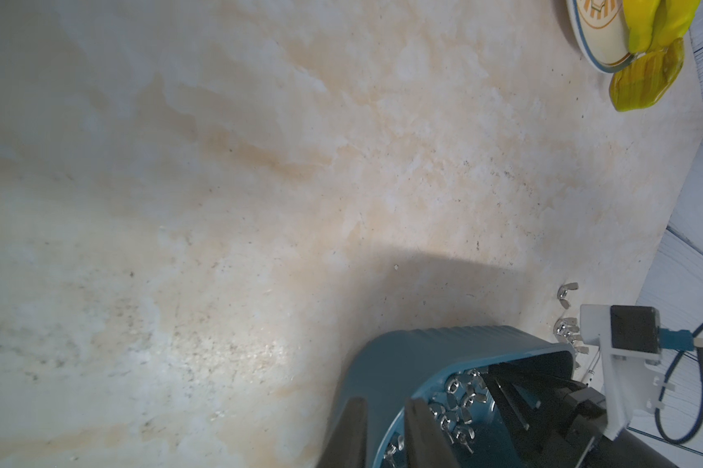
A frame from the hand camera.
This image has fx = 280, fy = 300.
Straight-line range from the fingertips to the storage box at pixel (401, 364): 7.9 cm.
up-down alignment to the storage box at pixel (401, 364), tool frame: Down: 5.0 cm.
